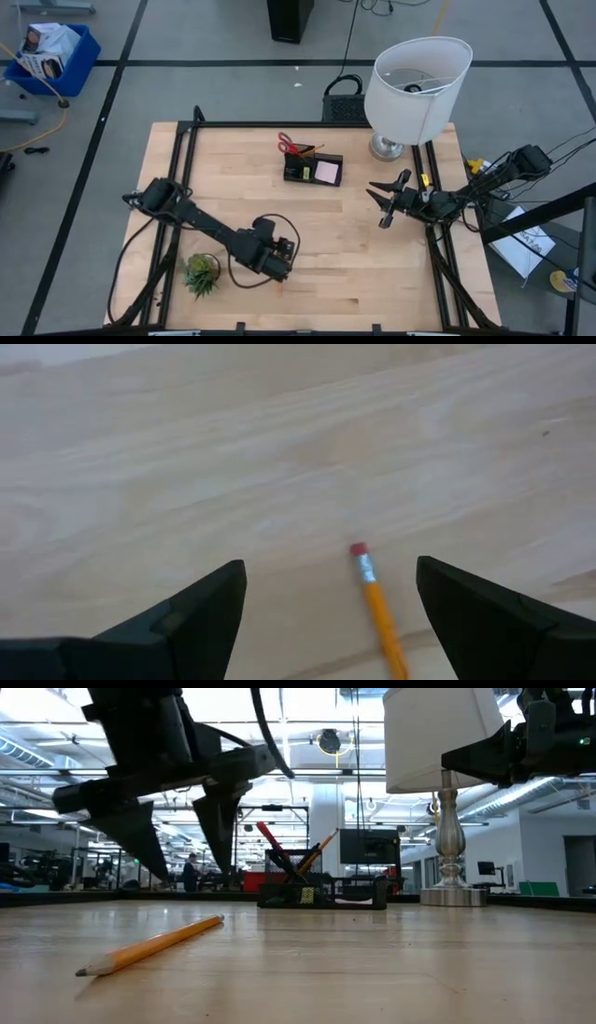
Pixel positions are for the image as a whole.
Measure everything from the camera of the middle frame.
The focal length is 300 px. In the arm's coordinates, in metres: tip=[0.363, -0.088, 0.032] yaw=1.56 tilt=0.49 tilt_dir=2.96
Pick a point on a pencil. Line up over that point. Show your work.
Pencil: pixel (378, 607)
Spot straight below the gripper: (312, 564)
Offset right in the image ≈ 0.032 m
Offset up in the image ≈ -0.021 m
Image right, in the arm's axes = (cos(yaw), sin(yaw)) = (cos(1.56), sin(1.56)) = (0.011, 1.000)
Image up, in the arm's axes = (-sin(yaw), cos(yaw)) = (-1.000, 0.011)
Move = offset right · image right + offset up · image up = 0.032 · (0.011, 1.000) + (-0.021) · (-1.000, 0.011) = (0.021, 0.032) m
New position = tip + move = (0.363, -0.088) + (0.021, 0.032) = (0.384, -0.056) m
Length of the move = √(0.021² + 0.032²) = 0.038 m
Lined up before the move (within 0.02 m)? 0.038 ≥ 0.02, so no
